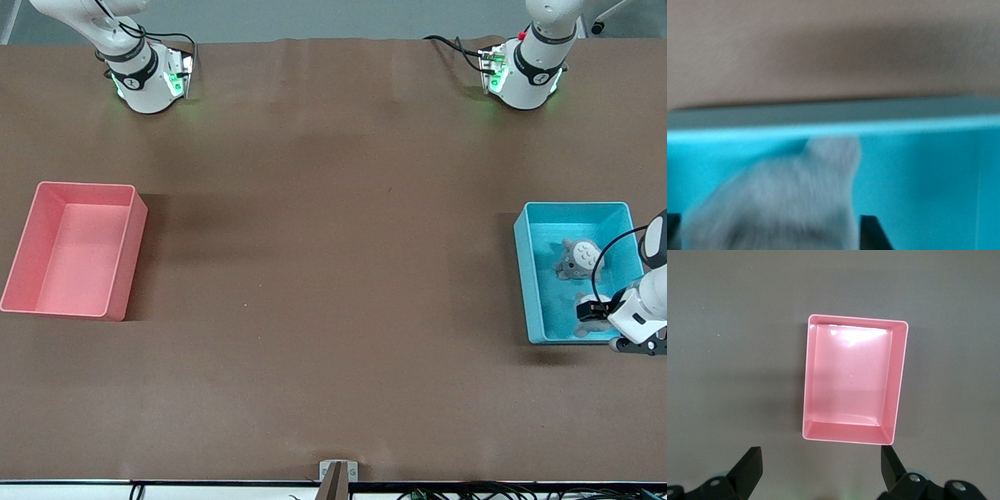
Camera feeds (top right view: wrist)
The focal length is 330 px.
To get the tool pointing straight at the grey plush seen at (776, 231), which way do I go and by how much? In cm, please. The in-plane displacement between the gripper axis and the grey plush seen at (776, 231) amounts to 0.3 cm right and 0.5 cm up.
